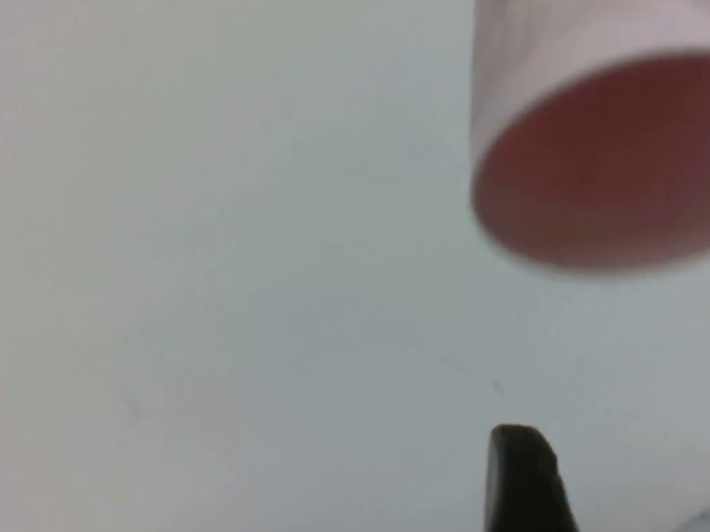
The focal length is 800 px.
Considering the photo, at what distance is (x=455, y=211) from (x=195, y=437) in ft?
0.82

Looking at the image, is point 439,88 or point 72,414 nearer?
point 72,414

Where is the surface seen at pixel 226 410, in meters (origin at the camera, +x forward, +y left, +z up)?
(0.525, 0.084, -0.094)

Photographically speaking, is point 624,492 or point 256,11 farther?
point 624,492

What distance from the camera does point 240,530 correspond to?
0.53 metres

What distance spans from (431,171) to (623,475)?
0.31m

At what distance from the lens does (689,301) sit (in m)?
0.72

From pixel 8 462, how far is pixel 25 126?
0.19 meters

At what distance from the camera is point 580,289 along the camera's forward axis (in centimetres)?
66.3

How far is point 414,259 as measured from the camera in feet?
1.94

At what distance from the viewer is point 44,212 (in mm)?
476

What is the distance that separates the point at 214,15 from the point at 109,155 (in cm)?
11.2

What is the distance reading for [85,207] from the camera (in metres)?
0.49

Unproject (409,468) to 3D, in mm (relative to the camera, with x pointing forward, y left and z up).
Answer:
(584, -40, -148)

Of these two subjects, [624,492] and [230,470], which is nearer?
[230,470]

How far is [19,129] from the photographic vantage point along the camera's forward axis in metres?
0.47

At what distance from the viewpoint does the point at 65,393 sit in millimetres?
482

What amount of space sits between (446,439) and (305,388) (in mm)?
122

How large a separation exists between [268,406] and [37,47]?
10.26 inches

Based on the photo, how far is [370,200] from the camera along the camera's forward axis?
0.57 metres

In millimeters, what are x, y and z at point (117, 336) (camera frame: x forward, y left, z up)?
(496, 145, -43)
